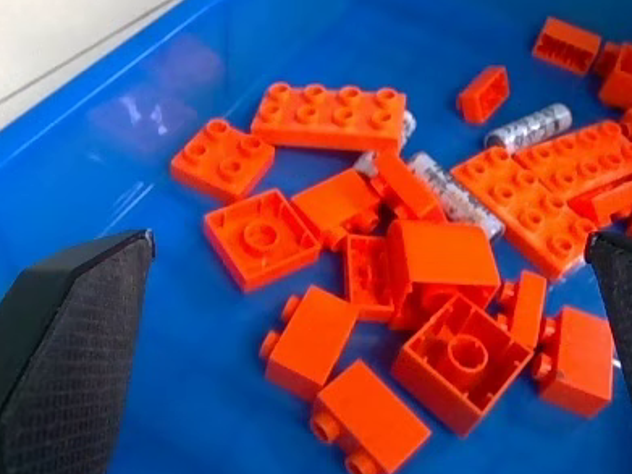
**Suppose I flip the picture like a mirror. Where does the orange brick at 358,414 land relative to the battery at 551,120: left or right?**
right

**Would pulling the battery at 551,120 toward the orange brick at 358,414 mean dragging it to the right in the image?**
no

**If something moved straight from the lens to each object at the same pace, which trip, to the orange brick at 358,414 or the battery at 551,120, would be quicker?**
the orange brick

